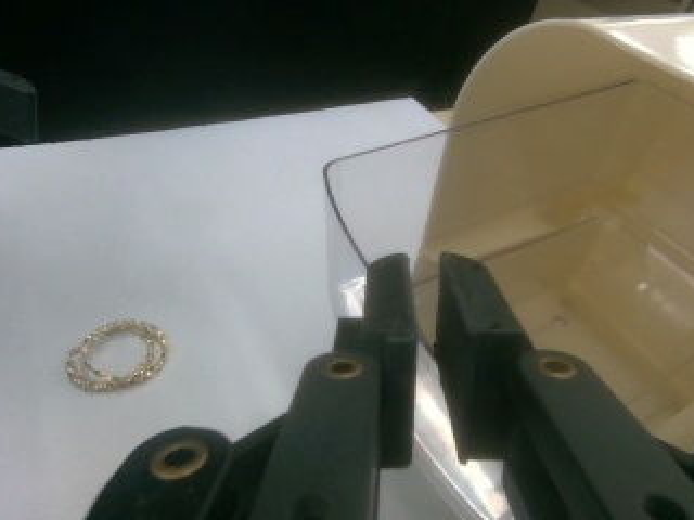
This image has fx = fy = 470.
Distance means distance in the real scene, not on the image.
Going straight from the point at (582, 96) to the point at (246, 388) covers 0.22 m.
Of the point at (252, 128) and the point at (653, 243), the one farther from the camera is the point at (252, 128).
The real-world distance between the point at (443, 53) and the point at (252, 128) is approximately 0.97 m.
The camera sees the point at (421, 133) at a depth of 0.50 m.
